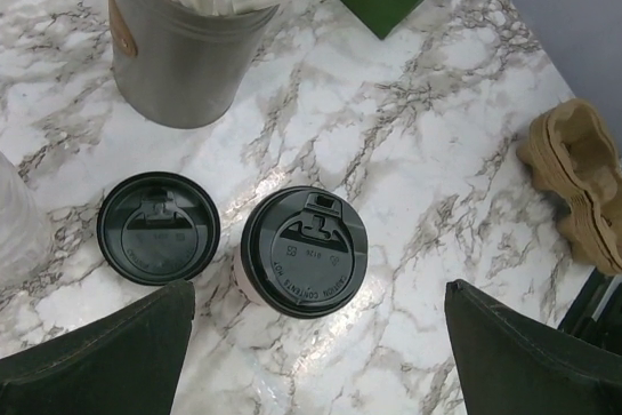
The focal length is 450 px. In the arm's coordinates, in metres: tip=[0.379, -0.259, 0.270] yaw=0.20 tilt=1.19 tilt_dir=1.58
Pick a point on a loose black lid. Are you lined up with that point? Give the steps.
Loose black lid: pixel (156, 228)
Going straight down, the gripper lands at: (199, 327)
Error right in the image ≈ -0.041 m
Error up in the image ≈ 0.078 m
Image right, in the arm's axes = (cos(yaw), sin(yaw)) = (cos(0.20), sin(0.20)) = (0.980, 0.199)
Image up, in the arm's axes = (-sin(yaw), cos(yaw)) = (-0.199, 0.980)
Move = error right × image right + error up × image up = -0.041 × (0.980, 0.199) + 0.078 × (-0.199, 0.980) = (-0.056, 0.068) m
Target = tip + move = (0.379, -0.259) + (-0.056, 0.068) = (0.323, -0.191) m
Length of the move = √((-0.056)² + 0.068²) = 0.088 m
Lined up (within 0.02 m)? 0.088 ≥ 0.02, so no
